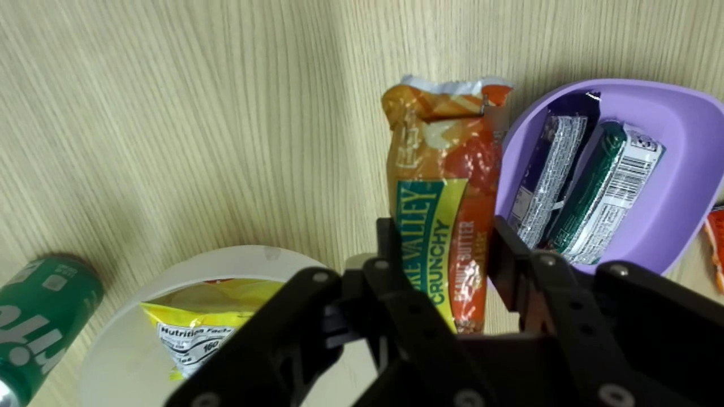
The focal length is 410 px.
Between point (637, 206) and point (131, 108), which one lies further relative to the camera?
point (637, 206)

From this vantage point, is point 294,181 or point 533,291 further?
point 294,181

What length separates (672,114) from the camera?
31.4 cm

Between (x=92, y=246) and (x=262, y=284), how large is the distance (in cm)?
14.1

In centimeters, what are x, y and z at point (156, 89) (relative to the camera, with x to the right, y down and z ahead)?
(-13.3, -7.0, 26.3)

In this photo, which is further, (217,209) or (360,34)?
(217,209)

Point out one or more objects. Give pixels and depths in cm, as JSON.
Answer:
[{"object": "green-and-white bar", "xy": [613, 193], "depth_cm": 30.5}, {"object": "yellow packet", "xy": [195, 324], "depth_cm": 24.2}, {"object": "translucent white bowl", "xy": [243, 254], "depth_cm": 25.9}, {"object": "dark purple bar", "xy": [551, 169], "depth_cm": 29.0}]

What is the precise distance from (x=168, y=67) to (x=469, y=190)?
21.2cm

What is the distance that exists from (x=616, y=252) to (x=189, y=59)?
376 millimetres

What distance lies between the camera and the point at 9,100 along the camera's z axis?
0.256 meters

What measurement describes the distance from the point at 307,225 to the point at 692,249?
0.352 m

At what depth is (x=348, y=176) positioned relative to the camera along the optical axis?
1.006ft

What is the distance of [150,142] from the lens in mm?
278

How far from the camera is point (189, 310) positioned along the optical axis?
239mm

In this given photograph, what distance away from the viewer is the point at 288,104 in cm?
27.8

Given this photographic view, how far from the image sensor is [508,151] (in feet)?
1.023

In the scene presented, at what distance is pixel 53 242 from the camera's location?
30.1cm

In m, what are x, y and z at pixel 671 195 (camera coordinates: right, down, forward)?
(0.255, -0.002, 0.345)
